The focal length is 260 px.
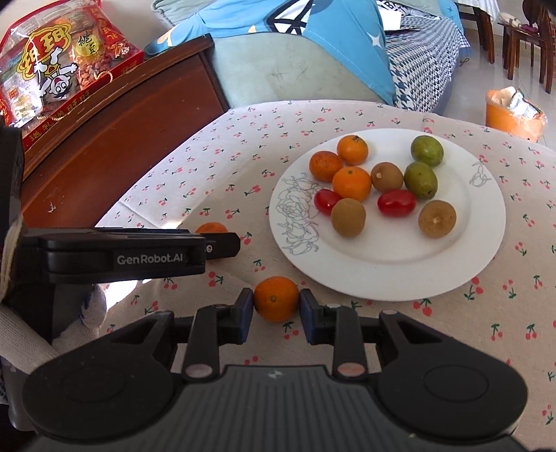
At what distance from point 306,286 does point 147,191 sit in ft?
0.934

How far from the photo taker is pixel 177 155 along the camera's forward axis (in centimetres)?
39.3

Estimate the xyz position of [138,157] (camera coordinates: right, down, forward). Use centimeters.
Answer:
(-22.8, -12.9, 37.9)

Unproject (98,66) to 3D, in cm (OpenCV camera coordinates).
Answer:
(-38.6, -36.9, 38.2)

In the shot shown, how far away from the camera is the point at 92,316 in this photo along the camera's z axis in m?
0.129

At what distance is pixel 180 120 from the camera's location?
417 millimetres

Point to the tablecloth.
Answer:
(487, 312)

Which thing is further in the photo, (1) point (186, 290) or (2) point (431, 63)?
(2) point (431, 63)

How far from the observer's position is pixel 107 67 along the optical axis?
0.400 meters

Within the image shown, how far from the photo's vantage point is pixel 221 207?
26.7cm

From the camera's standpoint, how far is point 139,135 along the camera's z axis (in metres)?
0.368

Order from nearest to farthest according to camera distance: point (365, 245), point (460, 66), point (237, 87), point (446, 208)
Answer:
point (446, 208) < point (365, 245) < point (237, 87) < point (460, 66)

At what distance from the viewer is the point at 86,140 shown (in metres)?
0.301

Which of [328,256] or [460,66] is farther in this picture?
[460,66]

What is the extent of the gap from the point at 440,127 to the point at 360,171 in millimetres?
165

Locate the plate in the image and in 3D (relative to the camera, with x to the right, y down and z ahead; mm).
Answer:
(399, 264), at (84, 20, 158)

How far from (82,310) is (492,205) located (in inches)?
11.85

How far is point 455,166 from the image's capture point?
19.2 cm

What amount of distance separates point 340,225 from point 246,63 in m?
0.370
